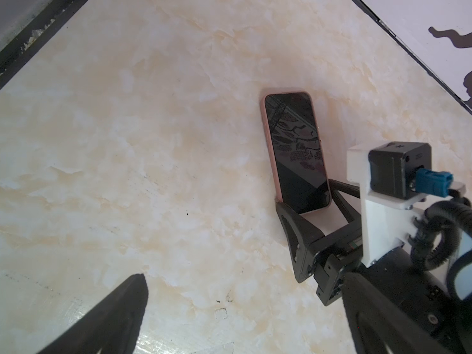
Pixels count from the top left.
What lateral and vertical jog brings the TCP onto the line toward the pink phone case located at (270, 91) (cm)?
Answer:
3.8 right, 4.4 up
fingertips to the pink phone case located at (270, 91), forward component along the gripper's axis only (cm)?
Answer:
23.8
